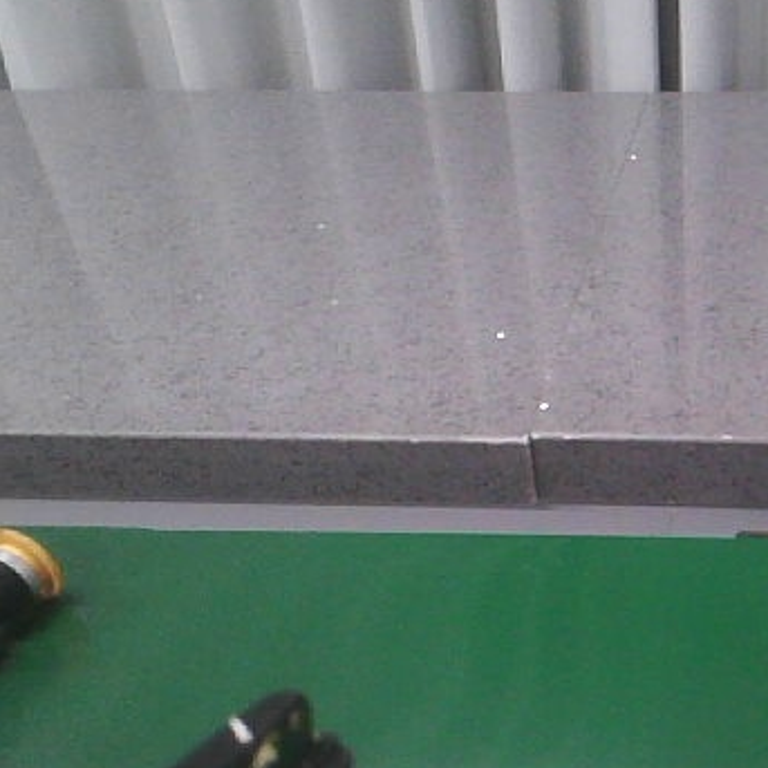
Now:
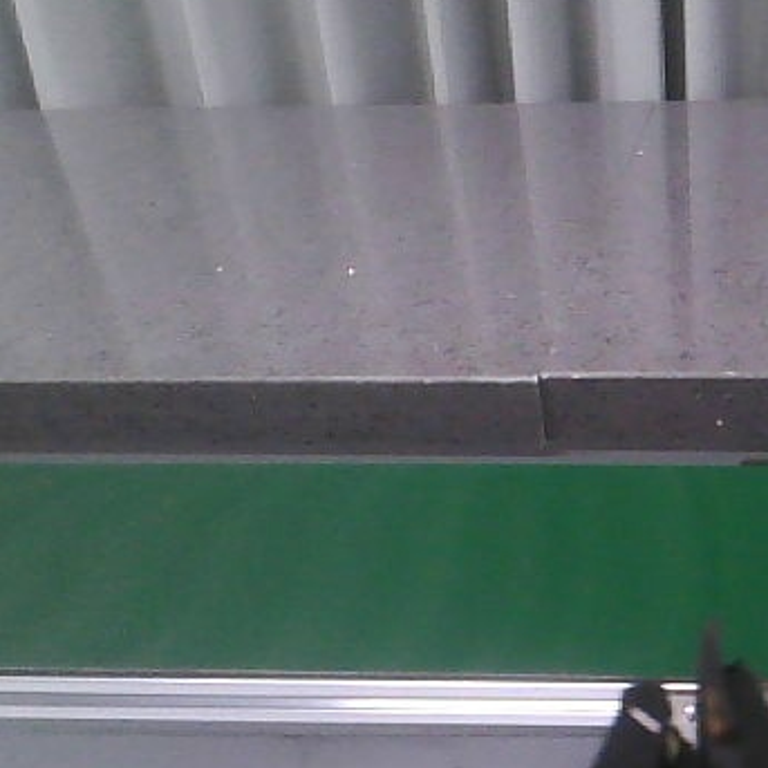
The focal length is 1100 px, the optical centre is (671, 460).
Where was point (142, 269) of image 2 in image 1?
[118, 296]
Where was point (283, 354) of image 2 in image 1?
[265, 406]
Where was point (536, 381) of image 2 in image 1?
[526, 442]
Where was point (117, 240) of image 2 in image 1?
[92, 258]
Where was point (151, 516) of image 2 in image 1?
[131, 593]
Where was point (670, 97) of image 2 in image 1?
[664, 86]
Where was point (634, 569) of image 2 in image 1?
[628, 666]
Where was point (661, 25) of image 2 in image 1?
[655, 12]
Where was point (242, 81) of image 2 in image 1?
[220, 63]
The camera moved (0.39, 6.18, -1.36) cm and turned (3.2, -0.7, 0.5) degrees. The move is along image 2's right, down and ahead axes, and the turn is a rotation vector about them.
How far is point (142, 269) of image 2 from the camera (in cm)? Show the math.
Match in image 1: (118, 296)
Lens distortion: small
With the camera's turn undone = (118, 296) rotated by (-3.2, 0.7, -0.5) degrees = (137, 364)
Shift in y = 364 - 269 = 95 px
Pixels from centre = 364 - 460 = -96 px
Depth = (focal length * move down - pixels from centre * move ahead) / shift = (1100 * 6.18 - (-96) * (-1.36)) / 95 = (6798 - 130.56) / 95 = 6667.44 / 95 = 70.2 cm
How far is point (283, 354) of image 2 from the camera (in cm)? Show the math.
Match in image 1: (265, 406)
Lens distortion: small
With the camera's turn undone = (265, 406) rotated by (-3.2, 0.7, -0.5) degrees = (280, 471)
Shift in y = 471 - 354 = 117 px
Pixels from centre = 471 - 460 = 11 px
Depth = (focal length * move down - pixels from centre * move ahead) / shift = (1100 * 6.18 - 11 * (-1.36)) / 117 = (6798 - (-14.96)) / 117 = 6812.96 / 117 = 58.2 cm
